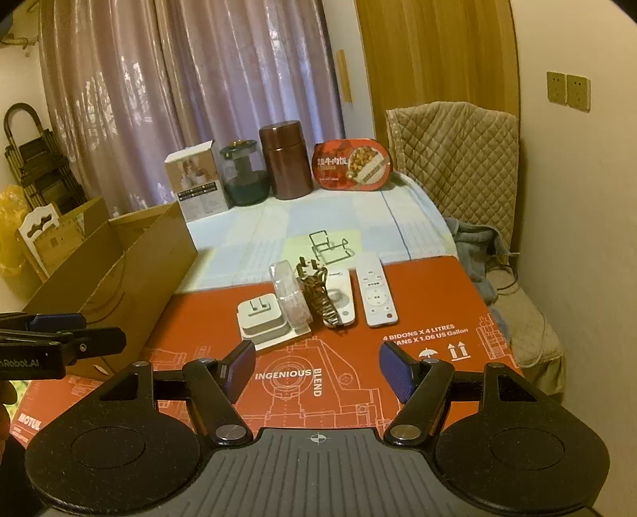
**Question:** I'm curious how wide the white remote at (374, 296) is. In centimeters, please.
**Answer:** 4cm

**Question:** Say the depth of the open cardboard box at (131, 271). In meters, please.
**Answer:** 0.39m

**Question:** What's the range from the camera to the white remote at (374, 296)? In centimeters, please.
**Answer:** 40cm

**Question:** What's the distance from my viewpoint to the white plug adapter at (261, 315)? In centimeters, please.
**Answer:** 38cm

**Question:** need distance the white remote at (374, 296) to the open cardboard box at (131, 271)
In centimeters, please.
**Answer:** 36cm

